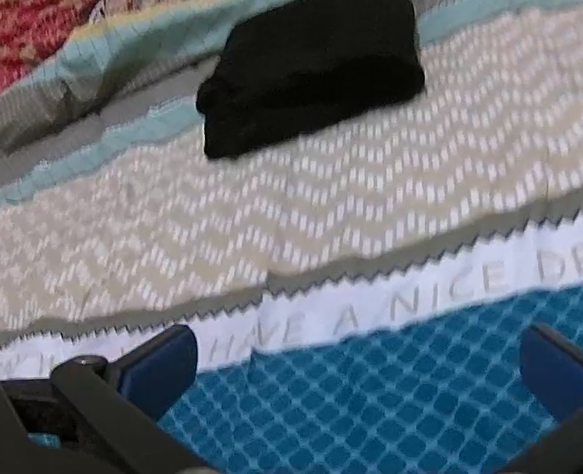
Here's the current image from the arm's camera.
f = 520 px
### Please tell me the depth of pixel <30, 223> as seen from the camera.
55 cm

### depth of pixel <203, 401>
27 cm

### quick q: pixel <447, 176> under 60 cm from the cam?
Yes

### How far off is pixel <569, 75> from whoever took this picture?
32 cm

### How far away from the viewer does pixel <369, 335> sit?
25 cm

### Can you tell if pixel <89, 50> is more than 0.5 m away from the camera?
Yes

